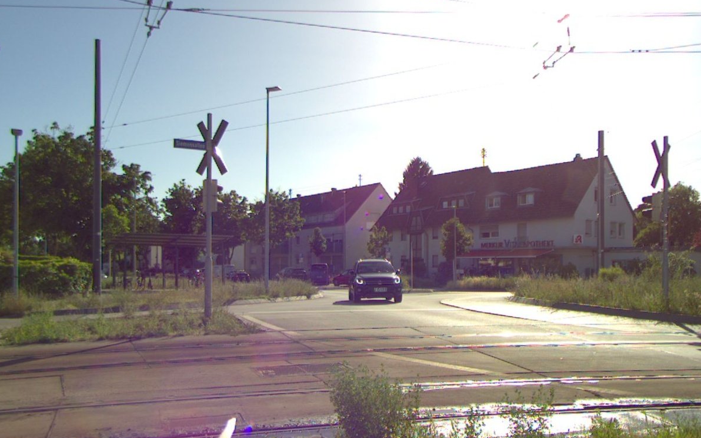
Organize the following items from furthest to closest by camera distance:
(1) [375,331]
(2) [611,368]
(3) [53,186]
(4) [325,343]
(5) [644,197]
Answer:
1. (3) [53,186]
2. (5) [644,197]
3. (1) [375,331]
4. (4) [325,343]
5. (2) [611,368]

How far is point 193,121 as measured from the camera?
13.7 meters

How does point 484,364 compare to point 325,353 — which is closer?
point 484,364

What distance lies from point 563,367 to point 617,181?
49392 mm

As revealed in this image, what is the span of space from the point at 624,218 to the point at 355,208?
3237 centimetres

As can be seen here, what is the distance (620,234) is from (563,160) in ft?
26.8

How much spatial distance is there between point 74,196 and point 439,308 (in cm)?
3829

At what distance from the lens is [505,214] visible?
52.6 m

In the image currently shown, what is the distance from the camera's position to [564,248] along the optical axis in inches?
1911

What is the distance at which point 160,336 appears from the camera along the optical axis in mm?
10671

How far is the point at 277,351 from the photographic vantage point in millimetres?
9178

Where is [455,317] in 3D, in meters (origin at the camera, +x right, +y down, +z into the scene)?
(2.55, 2.30, 14.01)

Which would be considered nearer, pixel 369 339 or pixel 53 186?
pixel 369 339

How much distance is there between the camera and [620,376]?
7.36m

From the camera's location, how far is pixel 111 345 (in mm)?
9657

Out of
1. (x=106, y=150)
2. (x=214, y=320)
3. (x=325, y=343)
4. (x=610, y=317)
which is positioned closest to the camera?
(x=325, y=343)

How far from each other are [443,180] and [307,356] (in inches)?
2281

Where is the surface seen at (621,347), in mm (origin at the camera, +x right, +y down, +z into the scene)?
(4624, 2105, 9853)

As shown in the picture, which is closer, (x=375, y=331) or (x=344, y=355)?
(x=344, y=355)

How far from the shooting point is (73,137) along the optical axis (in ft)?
146

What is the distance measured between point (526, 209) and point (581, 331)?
41219 millimetres

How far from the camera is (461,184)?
62.0 m

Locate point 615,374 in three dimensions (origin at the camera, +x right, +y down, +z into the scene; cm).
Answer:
(347, 196, 755)
